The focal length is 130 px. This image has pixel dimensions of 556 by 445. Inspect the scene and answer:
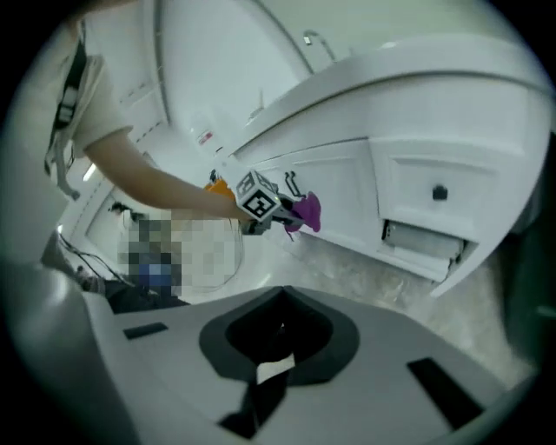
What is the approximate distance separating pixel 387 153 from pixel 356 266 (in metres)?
0.618

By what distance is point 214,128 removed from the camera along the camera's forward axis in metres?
1.311

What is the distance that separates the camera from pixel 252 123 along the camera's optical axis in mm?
330

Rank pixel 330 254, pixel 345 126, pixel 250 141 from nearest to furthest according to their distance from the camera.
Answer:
pixel 345 126
pixel 250 141
pixel 330 254

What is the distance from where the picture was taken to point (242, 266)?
1.121 metres

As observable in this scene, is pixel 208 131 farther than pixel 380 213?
Yes

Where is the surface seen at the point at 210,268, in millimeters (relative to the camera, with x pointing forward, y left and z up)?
(1348, 797, -547)

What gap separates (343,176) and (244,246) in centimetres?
120.1

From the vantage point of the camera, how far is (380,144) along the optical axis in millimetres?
193

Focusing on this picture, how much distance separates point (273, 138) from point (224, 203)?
0.249 meters

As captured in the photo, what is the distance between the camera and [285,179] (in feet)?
1.601

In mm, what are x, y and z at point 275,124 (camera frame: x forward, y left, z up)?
(309, 13, 257)

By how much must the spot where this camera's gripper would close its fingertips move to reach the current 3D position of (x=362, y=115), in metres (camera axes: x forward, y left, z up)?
(0.068, -0.153, 0.240)

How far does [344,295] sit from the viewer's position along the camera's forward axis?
57.0 centimetres

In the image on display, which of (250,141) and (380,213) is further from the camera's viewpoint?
(250,141)

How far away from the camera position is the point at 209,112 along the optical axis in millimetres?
1206

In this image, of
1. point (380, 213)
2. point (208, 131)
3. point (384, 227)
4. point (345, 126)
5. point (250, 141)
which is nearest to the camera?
point (345, 126)

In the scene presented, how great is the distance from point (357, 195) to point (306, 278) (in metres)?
0.595

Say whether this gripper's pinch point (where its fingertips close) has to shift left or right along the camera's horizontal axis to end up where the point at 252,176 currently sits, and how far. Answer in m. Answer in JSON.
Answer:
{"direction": "left", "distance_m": 0.050}

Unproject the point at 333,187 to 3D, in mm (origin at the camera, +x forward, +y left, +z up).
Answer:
(383, -161, 101)

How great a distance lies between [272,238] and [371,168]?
39.81 inches

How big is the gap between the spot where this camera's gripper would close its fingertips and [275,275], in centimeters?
84.7

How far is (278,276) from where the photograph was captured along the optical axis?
86.2cm

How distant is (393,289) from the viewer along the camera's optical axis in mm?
456

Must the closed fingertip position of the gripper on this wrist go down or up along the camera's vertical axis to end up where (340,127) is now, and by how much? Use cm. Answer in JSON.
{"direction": "up", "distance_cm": 24.3}

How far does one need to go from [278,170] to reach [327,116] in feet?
0.974

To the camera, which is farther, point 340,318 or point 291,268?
point 291,268
